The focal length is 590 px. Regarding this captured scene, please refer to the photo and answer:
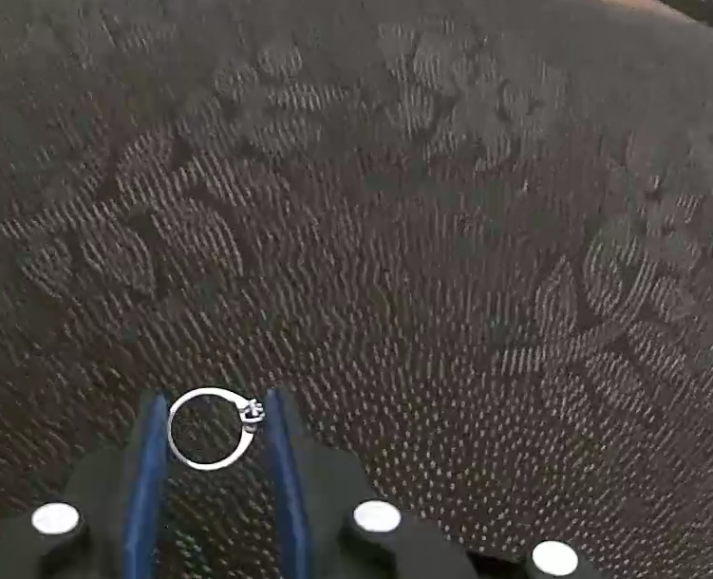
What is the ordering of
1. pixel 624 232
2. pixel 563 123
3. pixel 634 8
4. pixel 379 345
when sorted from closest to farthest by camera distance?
pixel 379 345
pixel 624 232
pixel 563 123
pixel 634 8

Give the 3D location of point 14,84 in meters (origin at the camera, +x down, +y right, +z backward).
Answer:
(-0.082, -0.130, -0.189)

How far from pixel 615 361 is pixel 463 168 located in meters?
0.09

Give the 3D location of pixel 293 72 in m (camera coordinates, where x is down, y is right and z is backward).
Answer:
(-0.084, -0.022, -0.216)

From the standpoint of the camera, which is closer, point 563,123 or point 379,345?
point 379,345

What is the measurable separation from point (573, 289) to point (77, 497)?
0.542 feet

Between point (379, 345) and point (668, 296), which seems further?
point (668, 296)

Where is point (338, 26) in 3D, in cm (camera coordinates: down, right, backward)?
(-11.4, -0.4, -23.7)

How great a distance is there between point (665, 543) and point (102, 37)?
0.28 meters

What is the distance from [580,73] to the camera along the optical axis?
0.26m

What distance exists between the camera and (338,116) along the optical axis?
0.21 meters

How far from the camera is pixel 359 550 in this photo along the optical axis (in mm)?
74

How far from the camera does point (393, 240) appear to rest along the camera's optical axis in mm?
184

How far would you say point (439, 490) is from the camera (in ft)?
0.49

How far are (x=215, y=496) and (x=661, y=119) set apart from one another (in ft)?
0.86

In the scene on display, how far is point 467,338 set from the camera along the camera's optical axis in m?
0.17

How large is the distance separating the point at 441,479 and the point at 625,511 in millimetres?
63

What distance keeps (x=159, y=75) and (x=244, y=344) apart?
11.5 centimetres

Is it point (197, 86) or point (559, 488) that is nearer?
point (559, 488)

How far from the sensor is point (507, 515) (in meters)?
0.15

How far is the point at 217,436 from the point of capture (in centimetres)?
14.3

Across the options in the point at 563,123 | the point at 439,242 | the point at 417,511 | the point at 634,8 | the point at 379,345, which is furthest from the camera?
the point at 634,8

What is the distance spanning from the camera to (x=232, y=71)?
210 mm
